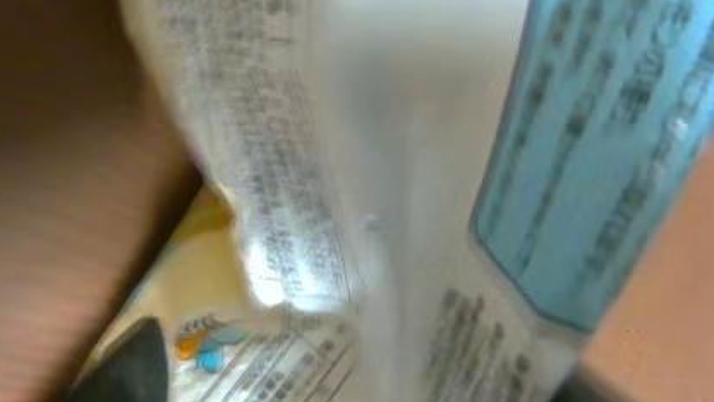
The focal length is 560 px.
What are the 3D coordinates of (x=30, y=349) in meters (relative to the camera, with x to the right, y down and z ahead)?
(-0.080, 0.036, 0.132)

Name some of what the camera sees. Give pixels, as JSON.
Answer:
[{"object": "bag", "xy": [282, 107]}, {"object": "blue band", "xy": [661, 54]}]

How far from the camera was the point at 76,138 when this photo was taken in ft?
0.395

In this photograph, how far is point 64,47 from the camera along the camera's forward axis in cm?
11.0

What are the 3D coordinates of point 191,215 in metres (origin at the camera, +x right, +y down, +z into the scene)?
(-0.046, 0.004, 0.153)

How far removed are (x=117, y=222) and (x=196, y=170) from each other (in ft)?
0.083

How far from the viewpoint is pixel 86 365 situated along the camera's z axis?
14.5 centimetres

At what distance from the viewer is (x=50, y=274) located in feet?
0.420

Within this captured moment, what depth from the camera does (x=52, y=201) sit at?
12.2cm

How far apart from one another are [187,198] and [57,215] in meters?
0.037

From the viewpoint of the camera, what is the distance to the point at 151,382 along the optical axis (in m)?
0.085

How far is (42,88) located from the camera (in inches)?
4.33

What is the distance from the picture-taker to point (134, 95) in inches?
5.02
